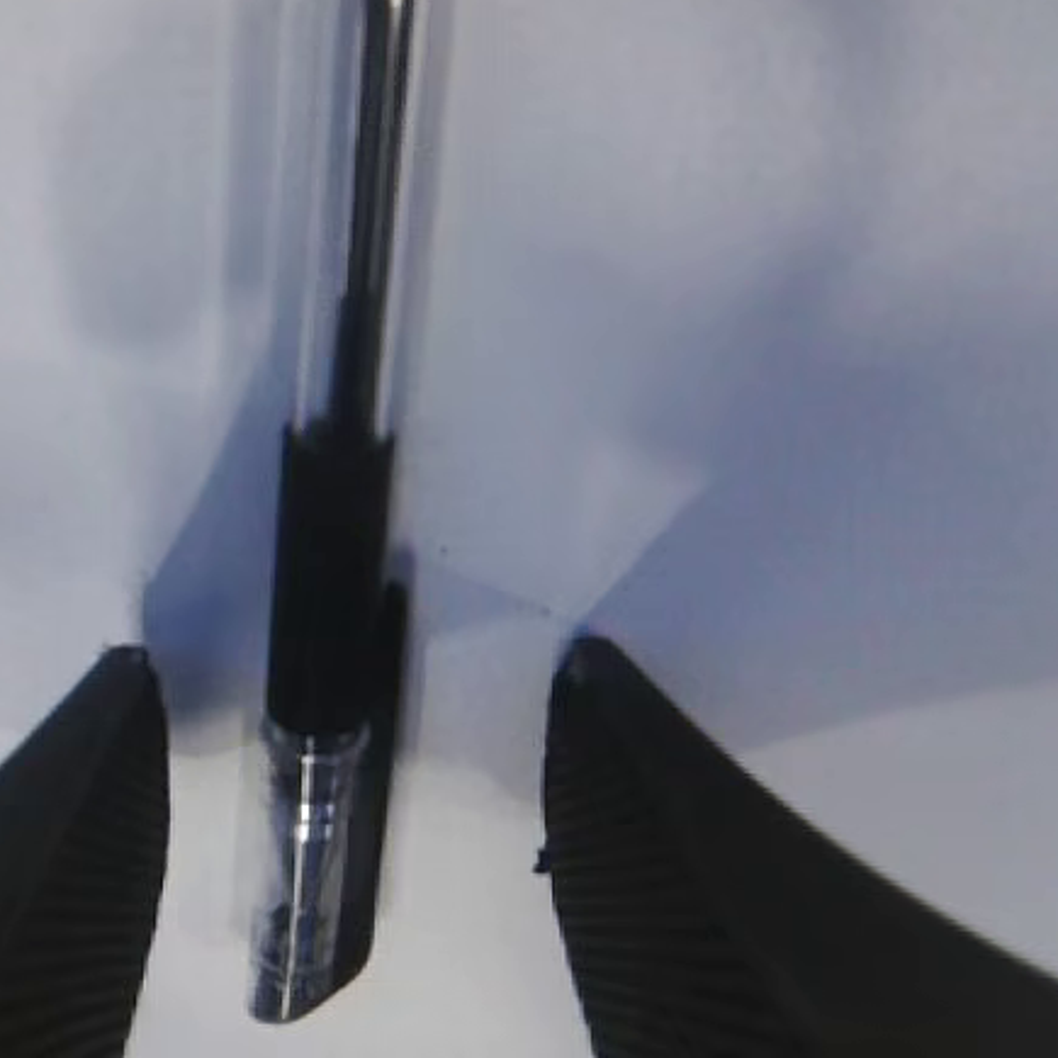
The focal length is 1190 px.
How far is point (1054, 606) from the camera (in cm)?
11.1
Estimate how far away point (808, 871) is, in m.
0.08
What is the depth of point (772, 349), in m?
0.10
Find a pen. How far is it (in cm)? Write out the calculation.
Location: (331, 655)
Opposite edges: (282, 451), (393, 459)
Apparent size = sqrt((393 - 282)^2 + (459 - 451)^2) = 111 px
True size ≈ 1.0 cm
Depth = focal length * true size / apparent size = 1190 * 1.0 / 111 = 10.7 cm
